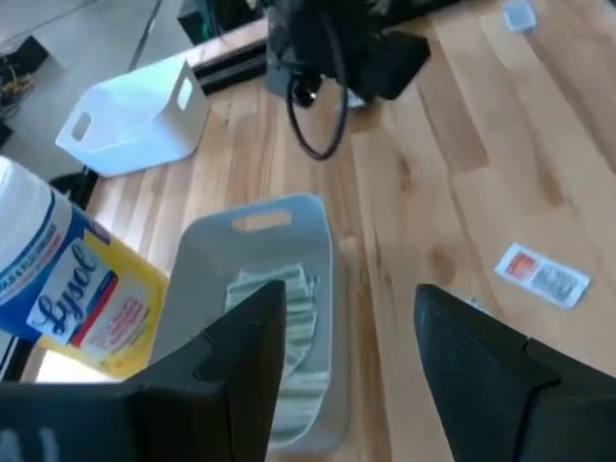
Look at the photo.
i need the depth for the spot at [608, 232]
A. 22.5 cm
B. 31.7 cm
B. 31.7 cm

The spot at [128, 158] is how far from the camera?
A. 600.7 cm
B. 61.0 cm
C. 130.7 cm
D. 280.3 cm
B. 61.0 cm

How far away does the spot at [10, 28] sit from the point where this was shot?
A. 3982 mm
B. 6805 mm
A. 3982 mm

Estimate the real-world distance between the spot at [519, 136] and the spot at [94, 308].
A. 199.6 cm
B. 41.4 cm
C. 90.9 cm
B. 41.4 cm

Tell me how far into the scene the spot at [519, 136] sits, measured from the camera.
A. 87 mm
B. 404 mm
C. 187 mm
B. 404 mm

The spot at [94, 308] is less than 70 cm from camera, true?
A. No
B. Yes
B. Yes

